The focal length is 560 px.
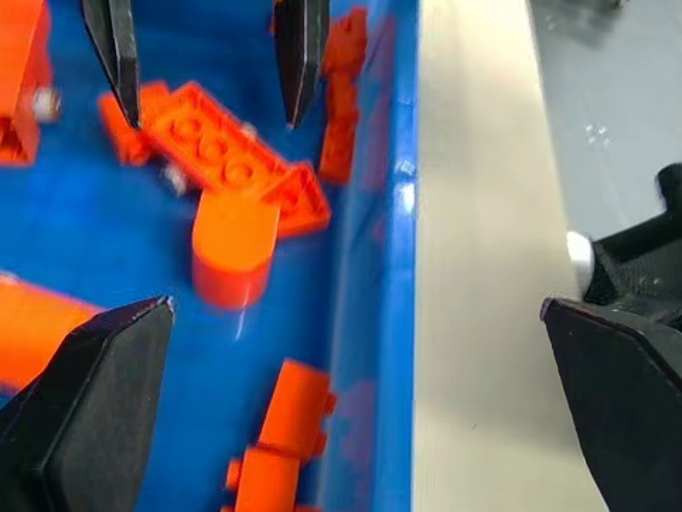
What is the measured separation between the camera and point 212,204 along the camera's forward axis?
0.660 feet

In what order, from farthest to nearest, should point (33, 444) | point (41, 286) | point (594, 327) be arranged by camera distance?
point (41, 286) > point (594, 327) > point (33, 444)

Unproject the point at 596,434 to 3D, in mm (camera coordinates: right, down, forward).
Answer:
(38, 27, 84)

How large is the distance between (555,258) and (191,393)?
0.588 ft

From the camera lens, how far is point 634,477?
2.93 inches

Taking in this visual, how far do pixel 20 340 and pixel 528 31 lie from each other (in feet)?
1.135

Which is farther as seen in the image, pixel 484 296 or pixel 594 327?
pixel 484 296

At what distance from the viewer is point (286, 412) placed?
181 mm

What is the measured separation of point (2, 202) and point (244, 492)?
0.488ft

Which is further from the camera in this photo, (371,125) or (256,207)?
(371,125)

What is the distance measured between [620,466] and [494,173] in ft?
0.752

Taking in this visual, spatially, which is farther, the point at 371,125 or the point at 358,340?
the point at 371,125

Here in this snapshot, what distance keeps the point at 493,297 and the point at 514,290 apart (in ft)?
0.040

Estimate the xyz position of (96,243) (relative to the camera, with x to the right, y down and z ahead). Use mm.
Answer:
(-96, -5, 215)

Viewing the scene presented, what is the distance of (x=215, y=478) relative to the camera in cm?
17.7

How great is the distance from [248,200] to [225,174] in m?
0.020

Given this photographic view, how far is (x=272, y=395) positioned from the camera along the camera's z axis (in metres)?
0.186

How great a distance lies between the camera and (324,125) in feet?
0.898

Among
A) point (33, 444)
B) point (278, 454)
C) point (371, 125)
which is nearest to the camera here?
point (33, 444)

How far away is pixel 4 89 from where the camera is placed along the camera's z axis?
8.26 inches

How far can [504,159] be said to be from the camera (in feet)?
0.983

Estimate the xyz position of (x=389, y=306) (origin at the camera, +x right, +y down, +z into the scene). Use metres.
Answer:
(0.014, 0.015, 0.162)

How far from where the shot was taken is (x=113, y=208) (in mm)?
225
